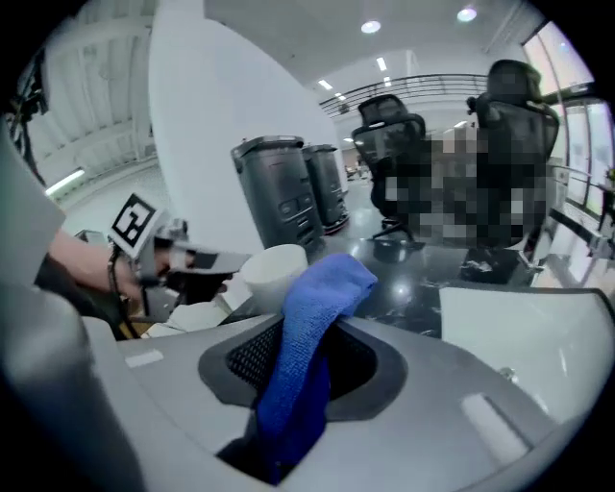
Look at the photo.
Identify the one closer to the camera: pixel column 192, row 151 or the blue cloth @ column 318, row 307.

the blue cloth @ column 318, row 307

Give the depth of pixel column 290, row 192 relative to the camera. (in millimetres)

roughly 961 millimetres

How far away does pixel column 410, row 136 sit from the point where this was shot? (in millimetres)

roughly 599 millimetres

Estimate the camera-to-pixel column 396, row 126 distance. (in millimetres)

roughly 601 millimetres

